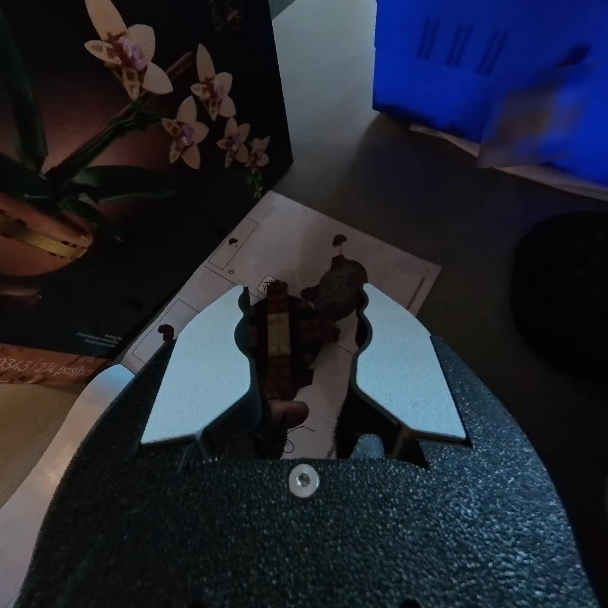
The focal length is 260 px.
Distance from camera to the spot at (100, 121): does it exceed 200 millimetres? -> no
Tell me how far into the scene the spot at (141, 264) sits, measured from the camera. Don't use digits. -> one hundred seventy-five millimetres
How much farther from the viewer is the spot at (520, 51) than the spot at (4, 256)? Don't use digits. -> forty-nine millimetres
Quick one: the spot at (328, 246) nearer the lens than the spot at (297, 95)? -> yes
